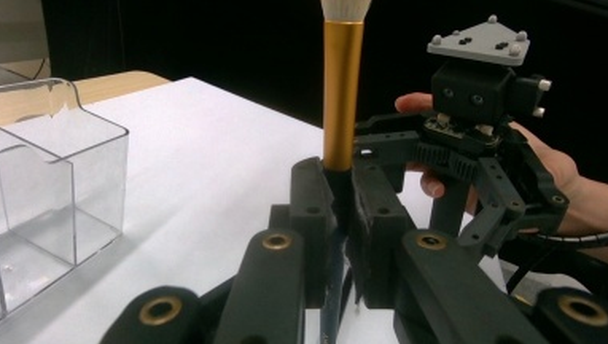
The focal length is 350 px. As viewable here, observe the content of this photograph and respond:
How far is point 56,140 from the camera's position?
0.231m

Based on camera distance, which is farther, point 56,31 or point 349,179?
point 56,31

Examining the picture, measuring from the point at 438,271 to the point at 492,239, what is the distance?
4.93 inches

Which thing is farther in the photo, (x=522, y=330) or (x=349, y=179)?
(x=349, y=179)

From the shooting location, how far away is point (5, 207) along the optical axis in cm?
15.5

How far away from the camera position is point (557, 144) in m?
1.021

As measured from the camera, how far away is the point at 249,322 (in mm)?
49

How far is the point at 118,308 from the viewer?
207mm

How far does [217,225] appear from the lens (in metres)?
0.293

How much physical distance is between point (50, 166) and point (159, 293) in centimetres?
15.0

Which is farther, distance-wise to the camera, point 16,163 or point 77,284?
point 77,284

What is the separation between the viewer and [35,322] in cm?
18.6

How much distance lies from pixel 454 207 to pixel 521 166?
6.2 centimetres

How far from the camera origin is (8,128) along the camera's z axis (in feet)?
0.662

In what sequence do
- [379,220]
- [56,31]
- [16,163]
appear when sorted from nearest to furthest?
[379,220] < [16,163] < [56,31]

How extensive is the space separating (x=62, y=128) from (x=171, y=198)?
0.104 metres

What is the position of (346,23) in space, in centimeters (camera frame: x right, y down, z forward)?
(1.0, -3.5, 8.0)

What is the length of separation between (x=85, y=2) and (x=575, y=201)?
1.409 meters

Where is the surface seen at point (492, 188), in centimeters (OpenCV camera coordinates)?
(10.4, 0.9, 19.1)

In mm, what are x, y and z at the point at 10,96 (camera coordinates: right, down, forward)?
(-169, -44, 195)

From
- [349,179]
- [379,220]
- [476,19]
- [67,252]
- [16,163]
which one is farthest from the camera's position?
[476,19]

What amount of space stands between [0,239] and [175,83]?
16.79 inches

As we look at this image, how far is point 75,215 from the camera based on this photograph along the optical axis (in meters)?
0.199
